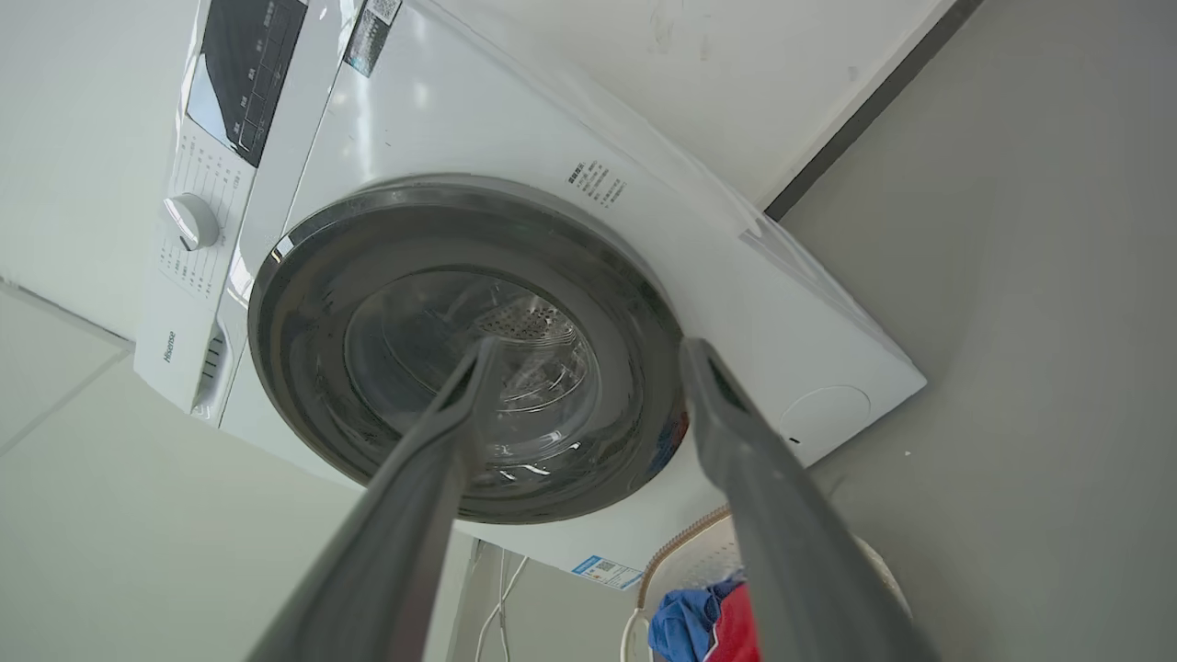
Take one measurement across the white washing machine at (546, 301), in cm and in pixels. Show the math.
True size ≈ 82.9 cm
Edges: (175, 158), (866, 425)
Size in pixels = sqrt((866 - 175)^2 + (425 - 158)^2) = 741 px
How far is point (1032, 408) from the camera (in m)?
0.464
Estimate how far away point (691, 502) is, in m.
0.669
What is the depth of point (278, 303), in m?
0.448
